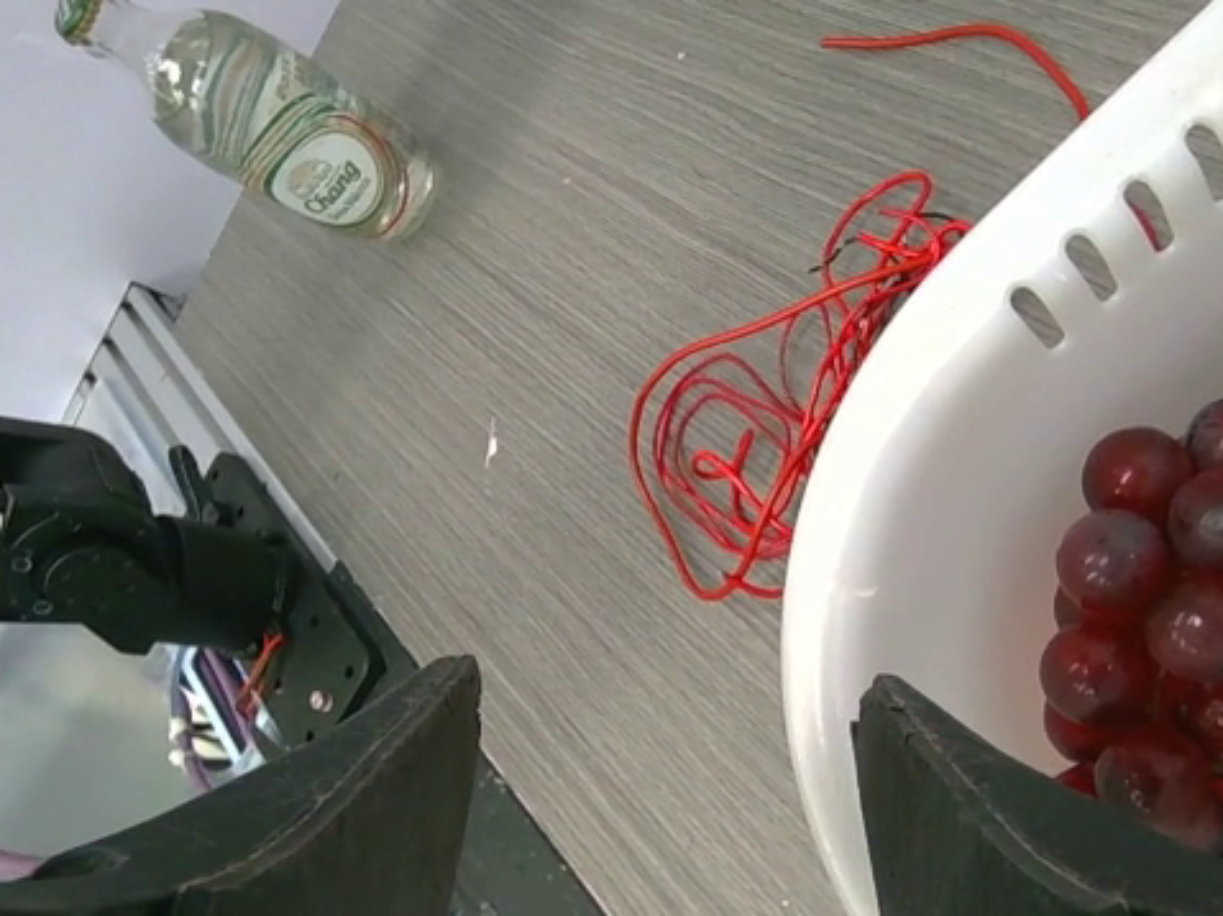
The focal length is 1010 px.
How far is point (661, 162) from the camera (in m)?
0.42
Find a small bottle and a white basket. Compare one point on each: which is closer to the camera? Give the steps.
Small bottle: at (244, 101), depth ~ 43.1 cm
White basket: at (942, 497), depth ~ 18.3 cm
Compare the depths: 18.3 < 43.1
Answer: white basket
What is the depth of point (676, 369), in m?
0.40
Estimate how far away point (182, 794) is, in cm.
54.2
